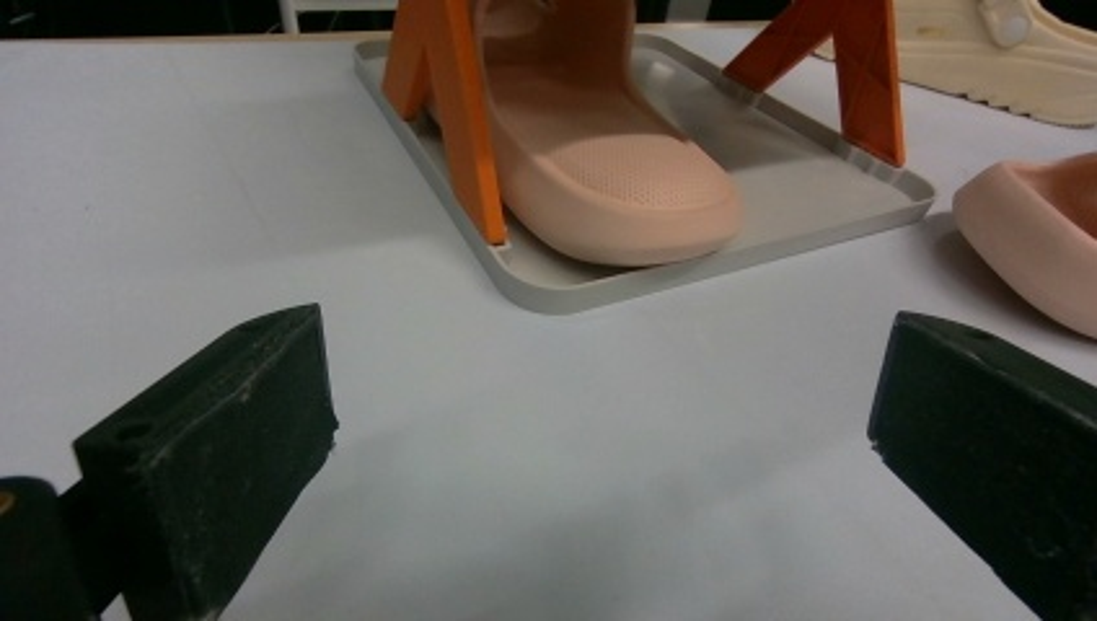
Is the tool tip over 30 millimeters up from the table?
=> yes
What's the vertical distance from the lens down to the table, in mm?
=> 133 millimeters
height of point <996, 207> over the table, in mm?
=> 32 millimeters
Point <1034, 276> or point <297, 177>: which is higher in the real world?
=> point <1034, 276>
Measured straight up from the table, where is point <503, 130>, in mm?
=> 37 millimeters
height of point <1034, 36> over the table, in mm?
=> 50 millimeters
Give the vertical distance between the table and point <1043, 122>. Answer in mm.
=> 0 millimeters
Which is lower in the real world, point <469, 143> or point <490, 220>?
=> point <490, 220>
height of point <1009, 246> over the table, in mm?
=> 25 millimeters
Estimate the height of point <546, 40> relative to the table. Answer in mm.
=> 33 millimeters
